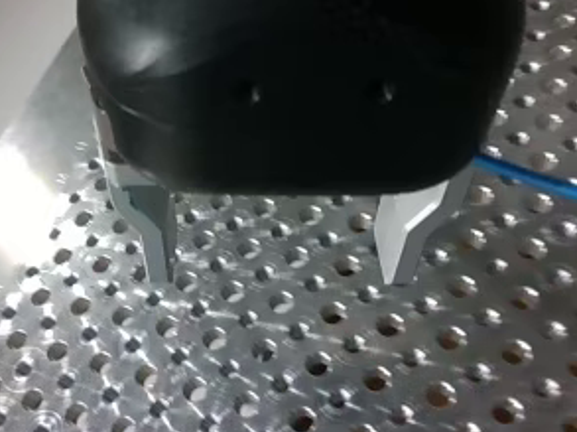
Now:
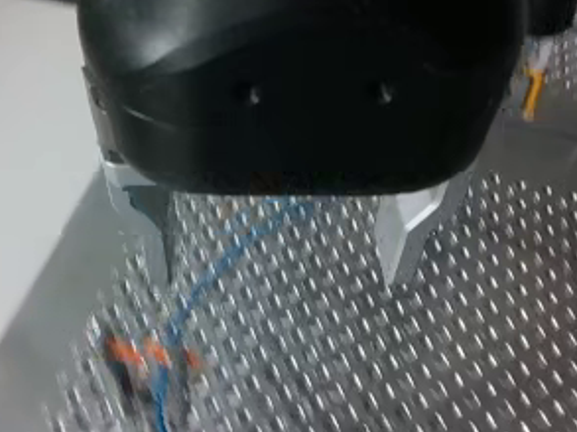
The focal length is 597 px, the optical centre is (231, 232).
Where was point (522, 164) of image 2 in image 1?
out of view
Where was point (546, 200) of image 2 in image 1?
out of view
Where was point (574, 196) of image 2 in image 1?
out of view
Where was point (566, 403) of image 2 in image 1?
out of view
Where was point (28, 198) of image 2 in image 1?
out of view
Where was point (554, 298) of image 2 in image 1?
out of view
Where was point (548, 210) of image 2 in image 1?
out of view
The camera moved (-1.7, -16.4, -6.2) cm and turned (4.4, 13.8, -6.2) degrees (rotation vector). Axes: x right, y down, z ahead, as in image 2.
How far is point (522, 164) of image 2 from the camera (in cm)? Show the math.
Match in image 1: out of view, so can't triangulate
Depth: about 48.7 cm
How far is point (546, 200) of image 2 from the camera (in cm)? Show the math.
Match in image 1: out of view, so can't triangulate
Depth: about 46.5 cm
